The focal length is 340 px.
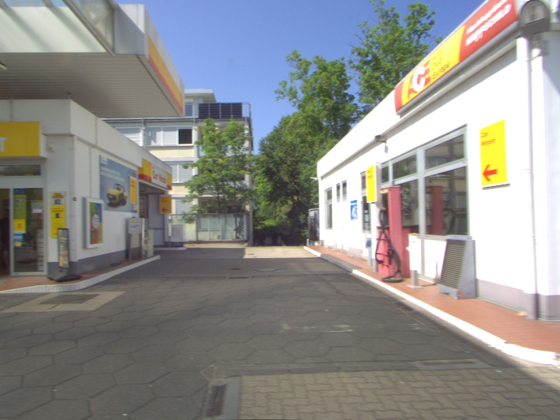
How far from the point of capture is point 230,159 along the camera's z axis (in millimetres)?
22938

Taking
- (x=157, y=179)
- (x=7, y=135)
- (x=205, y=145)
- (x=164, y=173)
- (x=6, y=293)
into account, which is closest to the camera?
(x=6, y=293)

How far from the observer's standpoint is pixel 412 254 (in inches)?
270

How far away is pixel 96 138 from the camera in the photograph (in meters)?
9.46

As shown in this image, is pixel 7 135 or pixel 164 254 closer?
pixel 7 135

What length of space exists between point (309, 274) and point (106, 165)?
7073mm

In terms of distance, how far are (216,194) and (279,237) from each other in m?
14.5

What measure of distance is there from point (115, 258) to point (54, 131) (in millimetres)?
4481

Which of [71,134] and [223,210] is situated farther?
[223,210]

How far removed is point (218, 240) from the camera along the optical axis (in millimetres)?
23625

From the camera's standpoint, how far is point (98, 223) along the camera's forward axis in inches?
378

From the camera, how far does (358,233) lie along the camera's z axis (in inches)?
484

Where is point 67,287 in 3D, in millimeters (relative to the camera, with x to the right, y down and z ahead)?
(-4585, 1595, 7134)

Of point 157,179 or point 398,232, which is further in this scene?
point 157,179

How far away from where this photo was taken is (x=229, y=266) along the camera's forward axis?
465 inches

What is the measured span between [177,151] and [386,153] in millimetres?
20361

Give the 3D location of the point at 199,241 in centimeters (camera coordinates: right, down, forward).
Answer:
(-560, 210, 2356)

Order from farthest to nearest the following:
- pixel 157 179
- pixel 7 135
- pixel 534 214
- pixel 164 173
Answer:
pixel 164 173 > pixel 157 179 > pixel 7 135 > pixel 534 214

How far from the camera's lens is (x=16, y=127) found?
7.97 m

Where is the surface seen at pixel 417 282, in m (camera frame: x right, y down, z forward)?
(2.65, 1.36, 6.80)

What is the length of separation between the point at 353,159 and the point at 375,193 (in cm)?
432

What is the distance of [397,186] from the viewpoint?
9150 millimetres

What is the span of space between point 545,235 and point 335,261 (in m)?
7.39
